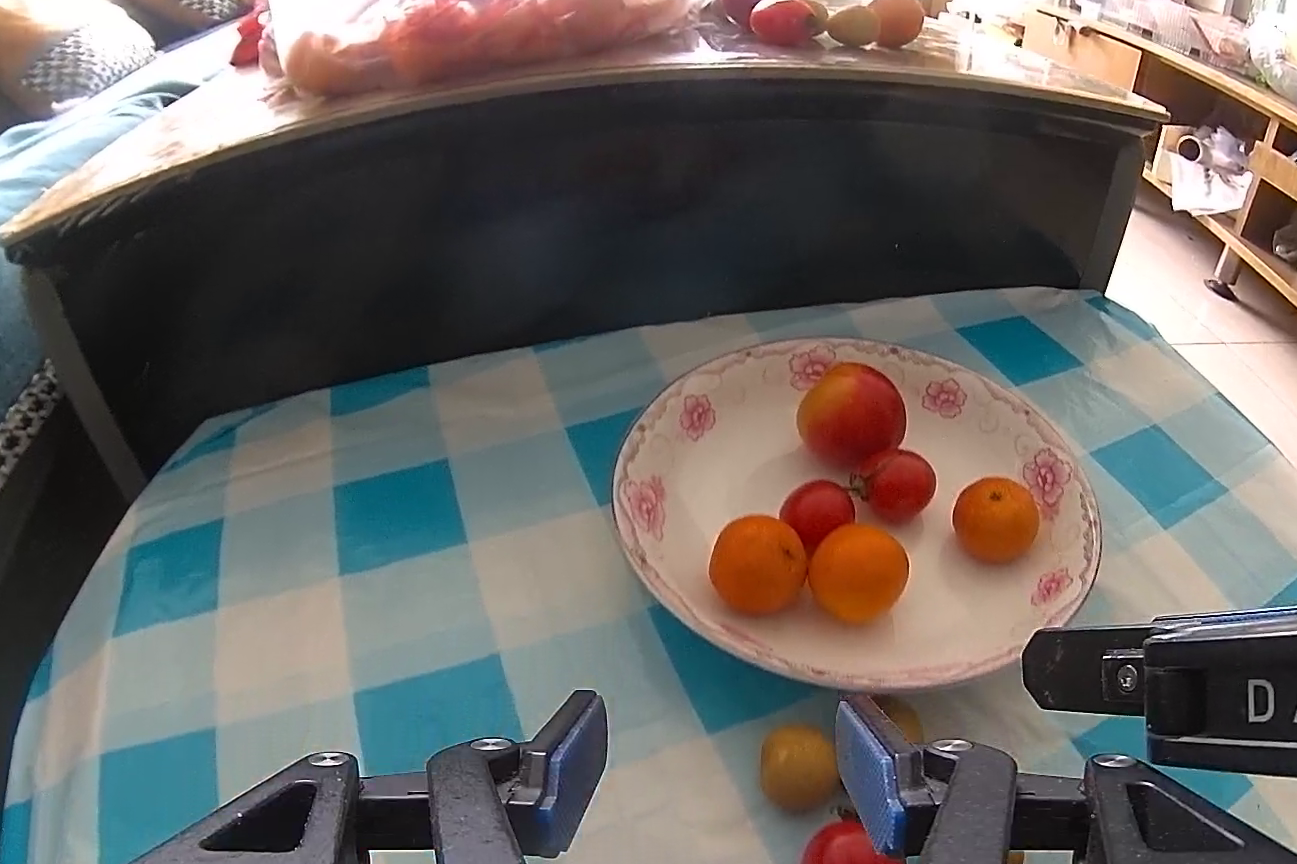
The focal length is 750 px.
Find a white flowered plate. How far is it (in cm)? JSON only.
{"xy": [668, 552], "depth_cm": 26.5}
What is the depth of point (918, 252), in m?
0.396
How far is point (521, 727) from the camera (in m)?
0.234
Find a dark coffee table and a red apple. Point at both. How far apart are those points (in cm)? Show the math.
Dark coffee table: at (627, 162), depth ≈ 31.5 cm
Red apple: at (849, 414), depth ≈ 29.0 cm
Offset in the image plane ≈ 15.8 cm
Depth offset = 31.5 - 29.0 = 2.5 cm
Total distance = sqrt(offset in the image plane^2 + depth offset^2) = sqrt(15.8^2 + 2.5^2) = 16.0 cm
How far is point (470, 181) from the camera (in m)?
0.299
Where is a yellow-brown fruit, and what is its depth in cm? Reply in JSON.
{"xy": [795, 766], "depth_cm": 21.0}
